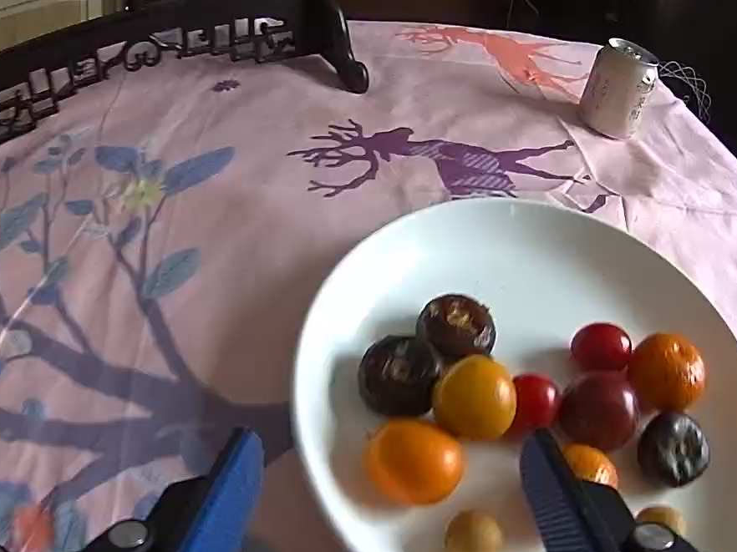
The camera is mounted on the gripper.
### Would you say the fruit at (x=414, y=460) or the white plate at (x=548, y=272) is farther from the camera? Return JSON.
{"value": "white plate"}

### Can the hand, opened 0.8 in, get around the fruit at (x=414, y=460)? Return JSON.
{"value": false}

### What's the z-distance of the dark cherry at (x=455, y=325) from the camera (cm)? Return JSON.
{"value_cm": 24.9}

